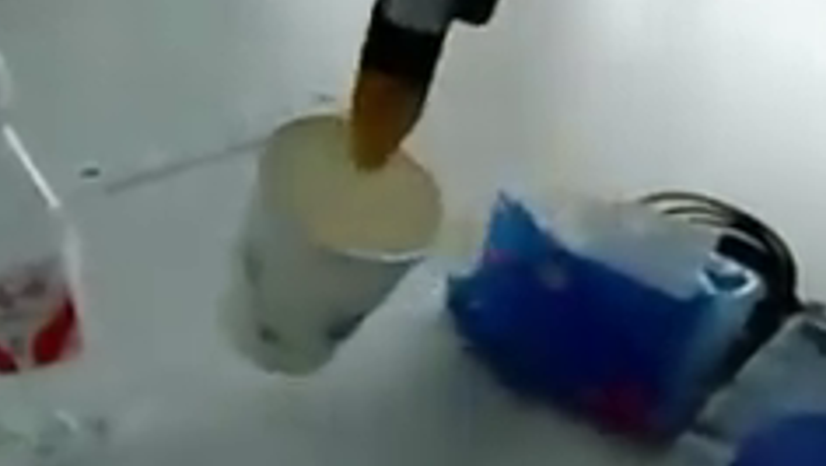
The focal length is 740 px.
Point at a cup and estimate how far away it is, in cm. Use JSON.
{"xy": [320, 247], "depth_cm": 23.7}
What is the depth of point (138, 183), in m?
0.479
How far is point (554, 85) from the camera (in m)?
0.647
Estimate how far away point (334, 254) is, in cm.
23.7
